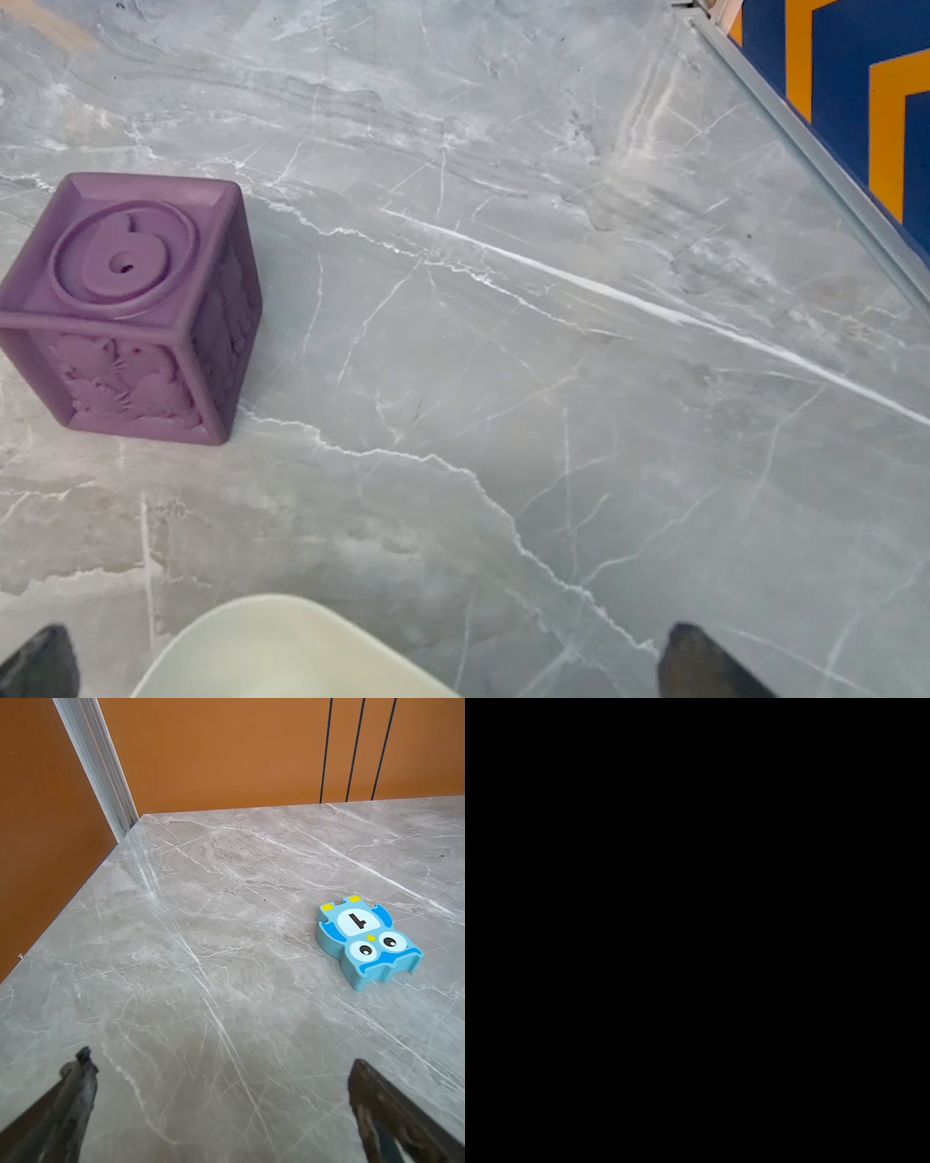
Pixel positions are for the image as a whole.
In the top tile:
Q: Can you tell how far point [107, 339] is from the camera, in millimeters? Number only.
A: 140
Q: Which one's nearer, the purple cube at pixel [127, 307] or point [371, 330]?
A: purple cube at pixel [127, 307]
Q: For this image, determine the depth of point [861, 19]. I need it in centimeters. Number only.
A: 35.3
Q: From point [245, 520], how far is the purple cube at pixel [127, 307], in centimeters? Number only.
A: 6.7
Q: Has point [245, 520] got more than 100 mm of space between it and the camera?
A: Yep
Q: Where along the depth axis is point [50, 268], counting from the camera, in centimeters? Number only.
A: 14.3
